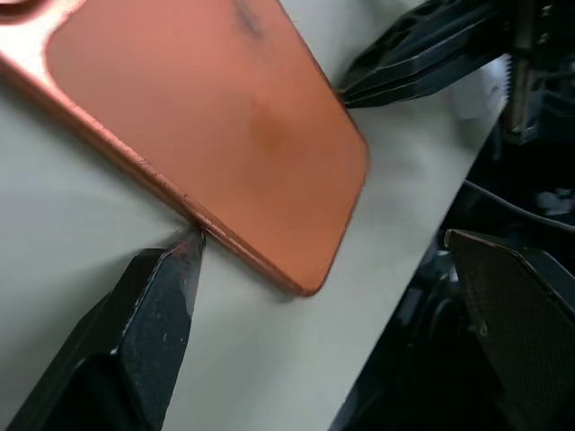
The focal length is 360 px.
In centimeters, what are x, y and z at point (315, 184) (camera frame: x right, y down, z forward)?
(1.0, -1.1, 12.4)

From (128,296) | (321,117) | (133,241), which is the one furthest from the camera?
(321,117)

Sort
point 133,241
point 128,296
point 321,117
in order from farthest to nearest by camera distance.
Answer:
1. point 321,117
2. point 133,241
3. point 128,296

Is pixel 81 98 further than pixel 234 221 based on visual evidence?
No

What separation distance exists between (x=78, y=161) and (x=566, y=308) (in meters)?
0.102

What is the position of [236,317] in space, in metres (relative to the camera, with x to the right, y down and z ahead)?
(-0.016, 0.032, 0.112)

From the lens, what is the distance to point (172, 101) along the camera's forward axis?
87 mm

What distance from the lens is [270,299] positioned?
4.79 inches

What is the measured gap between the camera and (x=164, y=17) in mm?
85

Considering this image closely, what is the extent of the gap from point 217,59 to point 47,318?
7.7cm

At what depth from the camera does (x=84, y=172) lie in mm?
81

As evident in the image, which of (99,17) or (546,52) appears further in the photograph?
(546,52)

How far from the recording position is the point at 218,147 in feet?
0.318

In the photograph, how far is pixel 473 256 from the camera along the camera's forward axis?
8.9 centimetres

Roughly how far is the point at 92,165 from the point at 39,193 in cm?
1.2

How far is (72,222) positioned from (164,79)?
0.040 metres

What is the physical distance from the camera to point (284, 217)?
0.372ft

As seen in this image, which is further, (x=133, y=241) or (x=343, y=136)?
(x=343, y=136)

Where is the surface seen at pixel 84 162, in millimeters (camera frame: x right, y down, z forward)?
(-47, -13, 81)

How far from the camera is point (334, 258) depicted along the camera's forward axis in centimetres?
13.3

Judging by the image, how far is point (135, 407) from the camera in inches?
2.37

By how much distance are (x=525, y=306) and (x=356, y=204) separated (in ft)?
0.257
